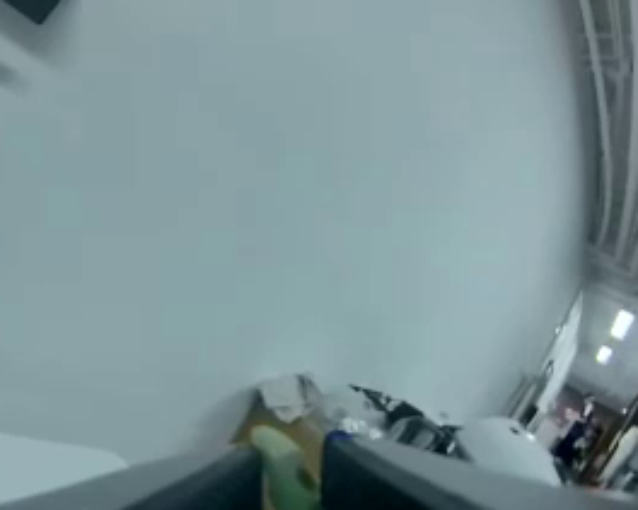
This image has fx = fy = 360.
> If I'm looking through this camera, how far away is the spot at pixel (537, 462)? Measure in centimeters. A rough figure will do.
65
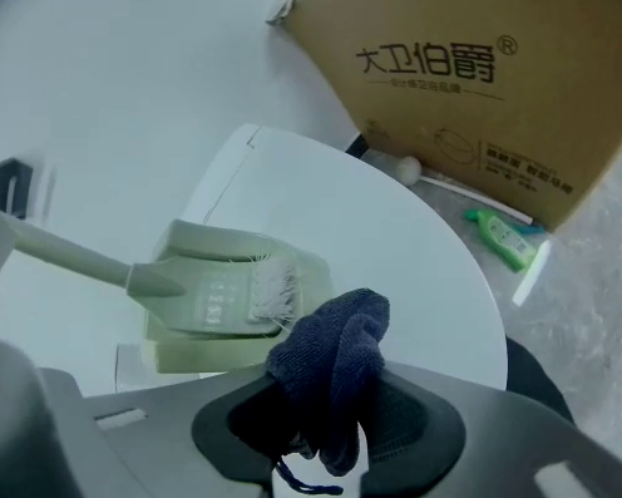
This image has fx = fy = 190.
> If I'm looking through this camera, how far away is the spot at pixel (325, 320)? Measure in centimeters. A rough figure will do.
9
